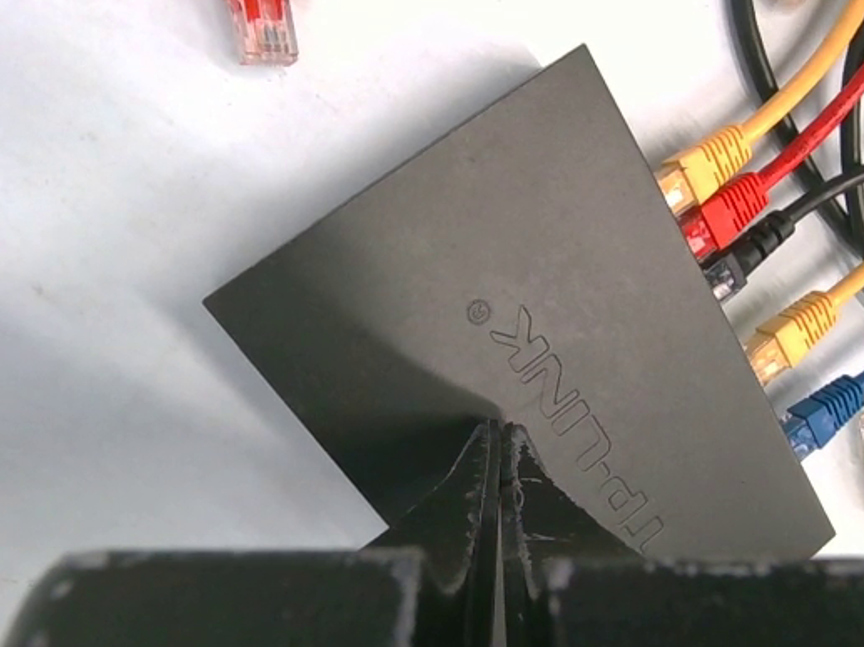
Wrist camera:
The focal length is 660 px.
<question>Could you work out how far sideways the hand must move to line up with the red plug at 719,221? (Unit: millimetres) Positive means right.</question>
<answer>56</answer>
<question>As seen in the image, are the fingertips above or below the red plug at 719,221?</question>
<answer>below</answer>
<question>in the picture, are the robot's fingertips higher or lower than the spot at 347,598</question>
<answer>higher</answer>
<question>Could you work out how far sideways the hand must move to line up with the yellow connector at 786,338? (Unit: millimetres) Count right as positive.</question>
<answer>79</answer>
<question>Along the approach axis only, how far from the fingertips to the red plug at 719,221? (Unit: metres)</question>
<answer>0.052</answer>
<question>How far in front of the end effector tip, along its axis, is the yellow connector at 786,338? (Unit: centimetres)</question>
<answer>3.8</answer>
